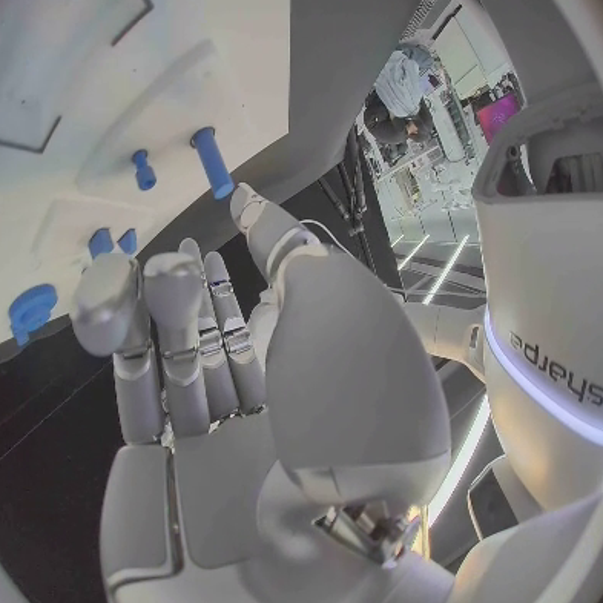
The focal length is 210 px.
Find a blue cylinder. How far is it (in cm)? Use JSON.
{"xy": [203, 140], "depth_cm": 13.1}
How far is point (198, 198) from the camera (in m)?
0.24
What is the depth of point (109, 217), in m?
0.14
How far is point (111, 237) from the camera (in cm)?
15.8
